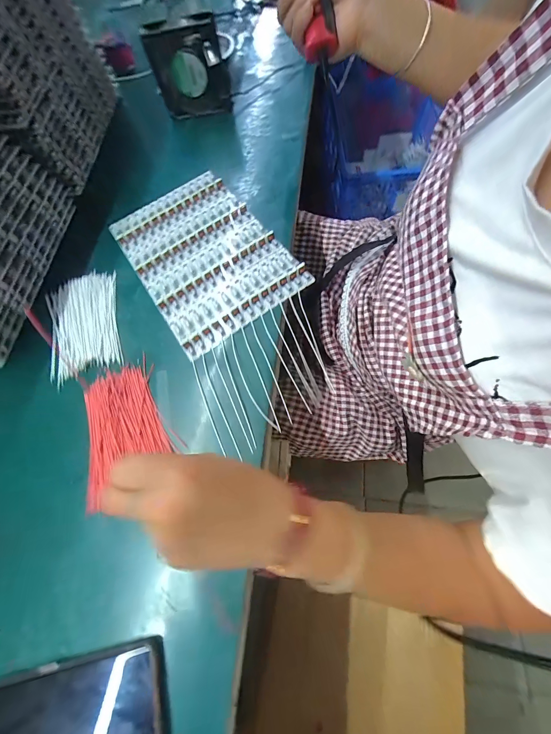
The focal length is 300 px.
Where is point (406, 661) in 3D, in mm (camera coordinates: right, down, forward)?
(194, 439, 444)

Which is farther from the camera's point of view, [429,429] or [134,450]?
[134,450]

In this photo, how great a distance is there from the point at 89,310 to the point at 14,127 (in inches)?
10.50

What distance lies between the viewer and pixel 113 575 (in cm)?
30.1

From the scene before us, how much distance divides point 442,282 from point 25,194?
535 mm

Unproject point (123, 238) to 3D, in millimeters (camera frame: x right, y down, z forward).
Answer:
(-232, -196, 455)

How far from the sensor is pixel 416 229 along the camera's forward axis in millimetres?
246

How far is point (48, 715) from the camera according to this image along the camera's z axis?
9.81 inches

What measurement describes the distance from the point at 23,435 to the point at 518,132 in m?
0.546

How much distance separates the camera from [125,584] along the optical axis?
0.296 m

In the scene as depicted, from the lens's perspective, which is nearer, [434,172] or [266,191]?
[434,172]

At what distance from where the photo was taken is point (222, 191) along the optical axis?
48.2 cm

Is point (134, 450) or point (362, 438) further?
point (362, 438)

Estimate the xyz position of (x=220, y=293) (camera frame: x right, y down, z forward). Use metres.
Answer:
(-0.074, -0.100, 0.403)

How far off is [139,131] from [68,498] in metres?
0.696

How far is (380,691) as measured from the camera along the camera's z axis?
42.9 cm

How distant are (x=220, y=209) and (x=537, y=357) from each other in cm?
44.1

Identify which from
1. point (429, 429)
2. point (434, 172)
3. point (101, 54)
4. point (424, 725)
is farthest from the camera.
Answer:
point (101, 54)

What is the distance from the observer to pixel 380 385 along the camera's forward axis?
0.413 metres

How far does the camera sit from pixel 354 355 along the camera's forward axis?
434 mm

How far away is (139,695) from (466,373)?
372 mm

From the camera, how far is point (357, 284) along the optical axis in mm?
430

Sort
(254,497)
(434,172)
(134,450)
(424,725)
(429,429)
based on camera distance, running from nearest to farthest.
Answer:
(254,497), (434,172), (429,429), (134,450), (424,725)
